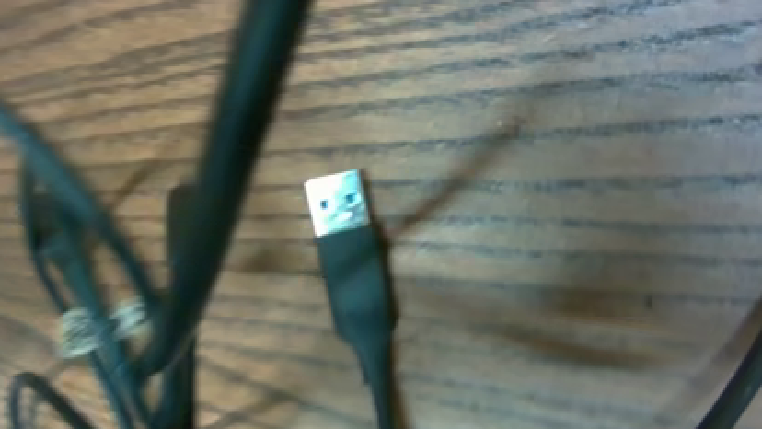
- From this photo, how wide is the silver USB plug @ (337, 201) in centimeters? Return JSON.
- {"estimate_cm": 1.3}
